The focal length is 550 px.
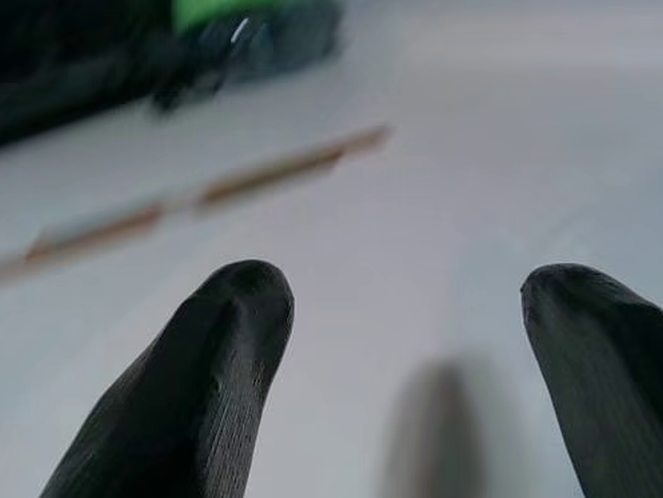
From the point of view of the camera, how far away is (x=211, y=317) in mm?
76

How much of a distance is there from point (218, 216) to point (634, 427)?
27.3cm

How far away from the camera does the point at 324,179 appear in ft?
1.056

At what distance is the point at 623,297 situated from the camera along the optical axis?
0.077 m

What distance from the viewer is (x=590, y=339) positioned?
0.076 m

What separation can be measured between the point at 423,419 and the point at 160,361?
9.8 cm

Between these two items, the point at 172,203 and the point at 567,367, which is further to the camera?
the point at 172,203

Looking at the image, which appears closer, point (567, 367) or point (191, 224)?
point (567, 367)

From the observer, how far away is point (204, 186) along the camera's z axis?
359mm

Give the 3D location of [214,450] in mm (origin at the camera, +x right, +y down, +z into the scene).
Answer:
(-14, 24, 66)

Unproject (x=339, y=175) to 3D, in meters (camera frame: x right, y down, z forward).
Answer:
(0.005, -0.044, 0.322)

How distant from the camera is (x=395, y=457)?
14.1 centimetres

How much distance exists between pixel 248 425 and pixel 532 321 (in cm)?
5.5

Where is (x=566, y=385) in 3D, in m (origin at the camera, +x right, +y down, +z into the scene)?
(0.038, 0.022, 0.087)

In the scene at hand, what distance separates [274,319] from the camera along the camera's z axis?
97mm

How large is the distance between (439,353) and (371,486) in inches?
1.85

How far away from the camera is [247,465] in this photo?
0.088m

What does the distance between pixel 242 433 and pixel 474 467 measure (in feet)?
0.254

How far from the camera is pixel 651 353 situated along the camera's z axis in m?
0.066

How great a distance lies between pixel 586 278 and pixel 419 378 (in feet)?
0.272
